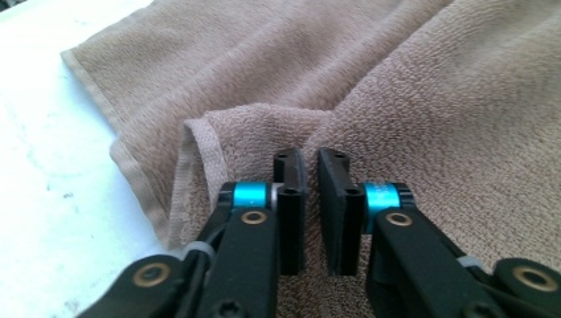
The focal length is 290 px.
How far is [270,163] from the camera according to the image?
11.1cm

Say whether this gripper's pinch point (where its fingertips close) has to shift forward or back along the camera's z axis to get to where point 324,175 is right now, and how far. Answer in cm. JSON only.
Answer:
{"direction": "back", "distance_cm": 2.0}

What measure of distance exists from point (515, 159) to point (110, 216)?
176mm

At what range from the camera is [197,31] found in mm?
190

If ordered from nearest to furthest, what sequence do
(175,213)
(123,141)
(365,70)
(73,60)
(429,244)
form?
(429,244), (175,213), (123,141), (365,70), (73,60)

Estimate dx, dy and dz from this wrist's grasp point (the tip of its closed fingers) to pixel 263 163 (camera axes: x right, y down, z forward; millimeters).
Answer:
(-16, -6, -4)

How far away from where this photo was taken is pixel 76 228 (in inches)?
5.18

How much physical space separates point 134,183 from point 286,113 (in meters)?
0.067

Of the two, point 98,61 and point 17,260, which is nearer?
point 17,260

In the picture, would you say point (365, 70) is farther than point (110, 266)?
Yes

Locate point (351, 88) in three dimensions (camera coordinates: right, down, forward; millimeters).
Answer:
(38, -38, 154)

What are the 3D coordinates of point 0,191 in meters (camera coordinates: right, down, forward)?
(-0.145, 0.017, 0.148)

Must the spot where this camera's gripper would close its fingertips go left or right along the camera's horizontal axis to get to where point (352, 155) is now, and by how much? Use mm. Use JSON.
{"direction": "right", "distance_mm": 18}

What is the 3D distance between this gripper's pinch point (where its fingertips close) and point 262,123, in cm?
2.7

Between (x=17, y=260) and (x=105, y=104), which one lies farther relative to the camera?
(x=105, y=104)

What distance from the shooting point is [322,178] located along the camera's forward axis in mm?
96

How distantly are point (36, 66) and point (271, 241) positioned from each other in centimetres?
23.9

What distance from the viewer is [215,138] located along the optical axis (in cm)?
10.2

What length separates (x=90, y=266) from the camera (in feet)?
0.397

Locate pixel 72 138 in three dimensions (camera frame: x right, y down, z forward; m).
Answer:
(-0.119, -0.012, 0.162)

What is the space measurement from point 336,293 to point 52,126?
18.3cm

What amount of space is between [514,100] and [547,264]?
73mm

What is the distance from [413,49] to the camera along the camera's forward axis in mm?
137

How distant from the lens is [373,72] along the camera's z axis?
0.133 meters

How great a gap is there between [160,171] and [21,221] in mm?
87

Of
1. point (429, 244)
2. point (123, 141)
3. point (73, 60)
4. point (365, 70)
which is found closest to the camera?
point (429, 244)

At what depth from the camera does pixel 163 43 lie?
0.184m
